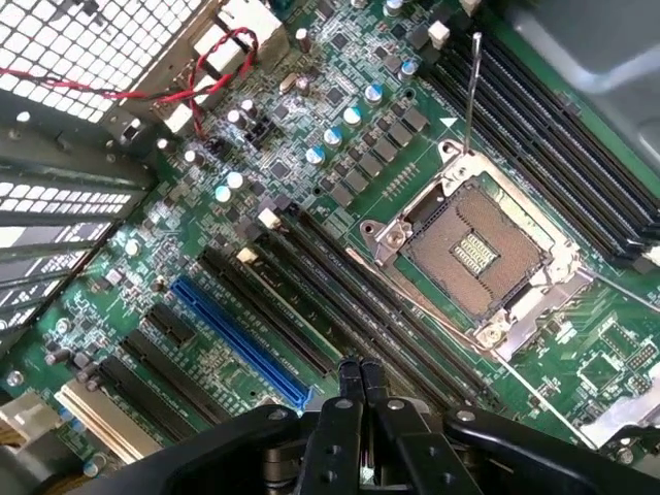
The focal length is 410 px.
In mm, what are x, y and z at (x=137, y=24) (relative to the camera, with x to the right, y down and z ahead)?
(-69, -83, 146)

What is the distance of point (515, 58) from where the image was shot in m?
0.196

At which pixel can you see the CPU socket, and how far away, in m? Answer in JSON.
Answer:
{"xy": [476, 253], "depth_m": 0.207}

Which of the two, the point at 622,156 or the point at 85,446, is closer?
the point at 622,156

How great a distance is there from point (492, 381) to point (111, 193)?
20.9cm

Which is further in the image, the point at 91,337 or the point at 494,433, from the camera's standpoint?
the point at 91,337

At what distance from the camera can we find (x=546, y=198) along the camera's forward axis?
20.2 centimetres

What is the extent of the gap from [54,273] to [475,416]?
0.201m

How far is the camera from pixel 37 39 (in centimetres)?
11.7

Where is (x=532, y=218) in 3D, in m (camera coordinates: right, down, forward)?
(0.103, -0.017, 0.204)

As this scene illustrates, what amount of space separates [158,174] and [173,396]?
0.120 m

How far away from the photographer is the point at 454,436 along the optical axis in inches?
3.86

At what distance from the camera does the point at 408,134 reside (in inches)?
7.76

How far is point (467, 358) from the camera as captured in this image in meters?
0.213

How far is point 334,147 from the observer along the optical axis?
8.08 inches

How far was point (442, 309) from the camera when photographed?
210 millimetres

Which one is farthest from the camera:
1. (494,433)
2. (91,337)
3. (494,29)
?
(91,337)

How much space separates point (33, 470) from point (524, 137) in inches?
11.92
